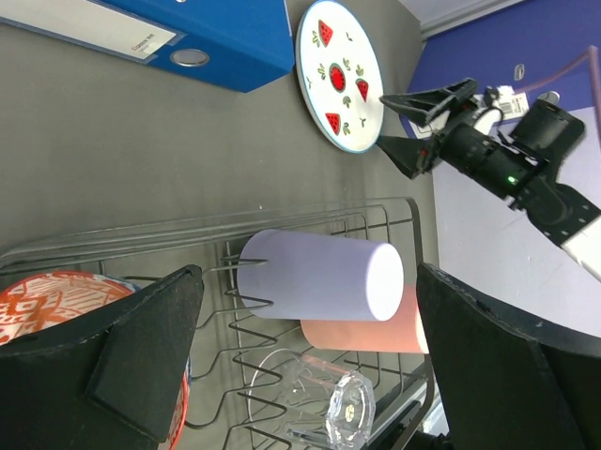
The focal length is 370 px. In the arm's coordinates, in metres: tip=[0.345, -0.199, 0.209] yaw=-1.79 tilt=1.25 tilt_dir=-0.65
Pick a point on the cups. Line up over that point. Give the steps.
Cups: at (319, 278)
Spot straight below the gripper: (109, 280)
Gap right in the image ≈ 0.110 m
Gap up in the image ≈ 0.001 m
Image right, in the arm's axes = (cos(yaw), sin(yaw)) = (cos(-1.79), sin(-1.79)) = (-0.217, -0.976)
Image up, in the arm's axes = (-sin(yaw), cos(yaw)) = (0.976, -0.217)
Move = gap right × image right + gap up × image up = 0.110 × (-0.217, -0.976) + 0.001 × (0.976, -0.217) = (-0.023, -0.108) m
Target = tip + move = (0.345, -0.199) + (-0.023, -0.108) = (0.322, -0.307) m
Distance to move = √((-0.023)² + (-0.108)²) = 0.110 m
Lined up before moving (within 0.02 m)? 0.110 ≥ 0.02, so no
